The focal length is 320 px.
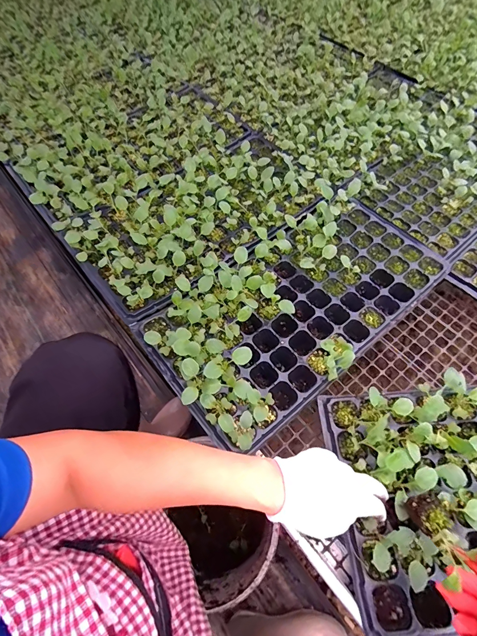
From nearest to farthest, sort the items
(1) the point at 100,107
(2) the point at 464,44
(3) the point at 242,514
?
1. (3) the point at 242,514
2. (1) the point at 100,107
3. (2) the point at 464,44

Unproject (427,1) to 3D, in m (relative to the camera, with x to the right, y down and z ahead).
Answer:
(0.640, -1.069, 1.085)

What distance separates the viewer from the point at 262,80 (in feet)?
2.923

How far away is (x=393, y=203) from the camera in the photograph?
0.690 meters

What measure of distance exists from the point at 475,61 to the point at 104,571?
4.601 ft

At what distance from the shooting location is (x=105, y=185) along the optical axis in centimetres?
65.0

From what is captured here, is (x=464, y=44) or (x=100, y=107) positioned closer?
(x=100, y=107)

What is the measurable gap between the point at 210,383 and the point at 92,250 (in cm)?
34.1

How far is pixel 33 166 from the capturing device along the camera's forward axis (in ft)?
2.155

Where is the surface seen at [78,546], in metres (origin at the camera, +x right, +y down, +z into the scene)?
(-0.192, 0.274, 0.384)

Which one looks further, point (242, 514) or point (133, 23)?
point (133, 23)

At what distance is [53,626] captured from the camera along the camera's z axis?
22.6 centimetres

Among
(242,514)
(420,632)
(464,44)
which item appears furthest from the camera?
(464,44)

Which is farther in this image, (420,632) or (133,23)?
(133,23)

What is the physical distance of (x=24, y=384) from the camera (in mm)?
423

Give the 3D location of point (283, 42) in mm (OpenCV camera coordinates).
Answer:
(139, -842, 981)

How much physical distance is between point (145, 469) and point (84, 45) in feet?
3.861

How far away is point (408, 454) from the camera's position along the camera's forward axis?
0.399 meters

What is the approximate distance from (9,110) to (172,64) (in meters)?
0.446

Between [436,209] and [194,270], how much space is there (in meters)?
0.529

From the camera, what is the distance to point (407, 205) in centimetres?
68.7

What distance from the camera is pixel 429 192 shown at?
0.706m

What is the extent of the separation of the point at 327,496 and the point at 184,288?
0.351m
